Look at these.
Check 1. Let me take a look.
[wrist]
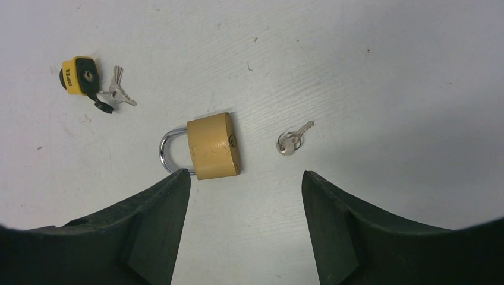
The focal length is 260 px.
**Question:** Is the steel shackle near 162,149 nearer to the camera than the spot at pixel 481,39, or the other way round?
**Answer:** The spot at pixel 481,39.

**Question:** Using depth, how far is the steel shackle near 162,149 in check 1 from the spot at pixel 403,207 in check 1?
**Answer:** About 0.260 m.

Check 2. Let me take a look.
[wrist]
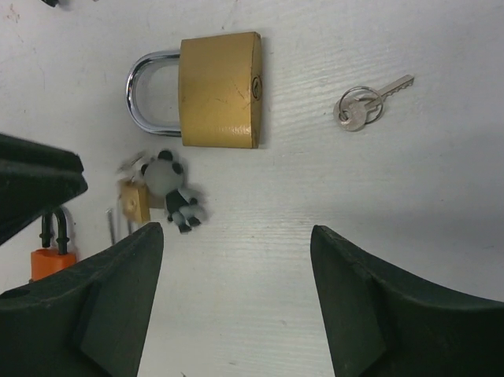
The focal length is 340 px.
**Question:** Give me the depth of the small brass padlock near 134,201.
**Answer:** About 0.236 m.

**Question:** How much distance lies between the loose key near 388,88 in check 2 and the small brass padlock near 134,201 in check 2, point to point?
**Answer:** About 0.175 m.

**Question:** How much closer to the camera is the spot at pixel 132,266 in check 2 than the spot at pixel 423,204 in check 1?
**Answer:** 0.114 m.

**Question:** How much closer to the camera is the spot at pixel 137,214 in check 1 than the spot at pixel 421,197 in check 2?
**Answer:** 0.105 m.

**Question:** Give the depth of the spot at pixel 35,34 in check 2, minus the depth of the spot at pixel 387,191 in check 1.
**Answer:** 0.044 m.

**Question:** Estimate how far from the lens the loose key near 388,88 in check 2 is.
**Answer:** About 0.181 m.

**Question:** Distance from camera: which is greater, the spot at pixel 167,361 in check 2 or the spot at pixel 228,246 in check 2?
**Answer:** The spot at pixel 167,361 in check 2.

